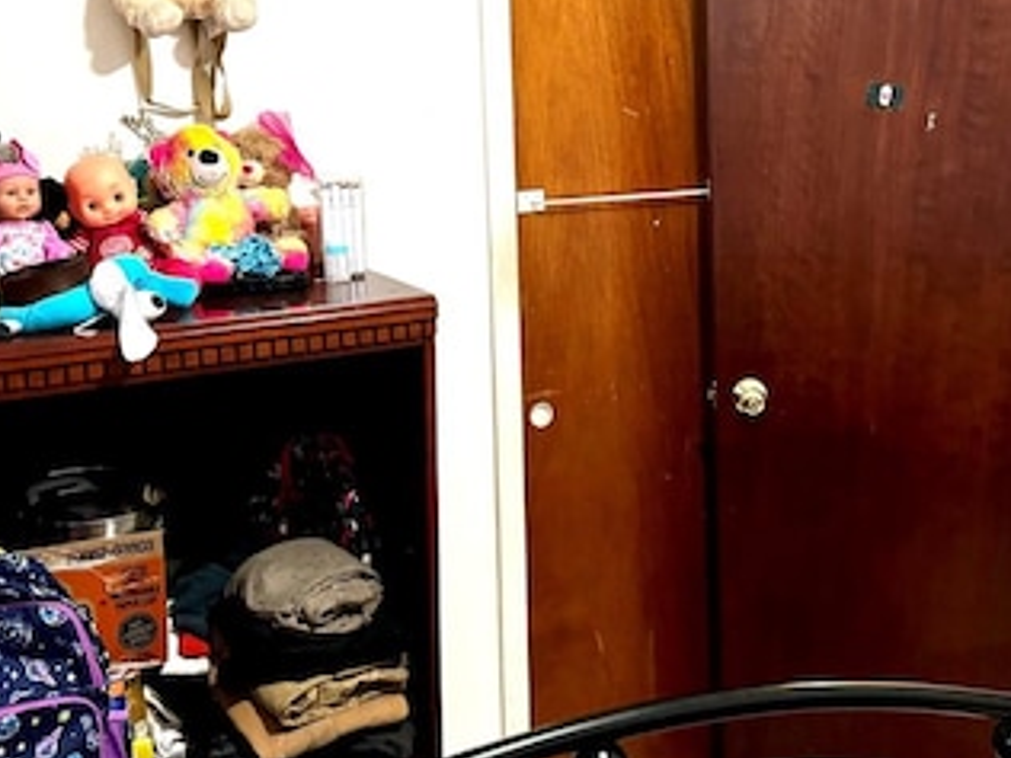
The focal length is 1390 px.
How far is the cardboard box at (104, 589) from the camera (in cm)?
189.1
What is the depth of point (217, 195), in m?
2.000
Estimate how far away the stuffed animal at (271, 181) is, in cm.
219.0
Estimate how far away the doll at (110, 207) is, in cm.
193.5
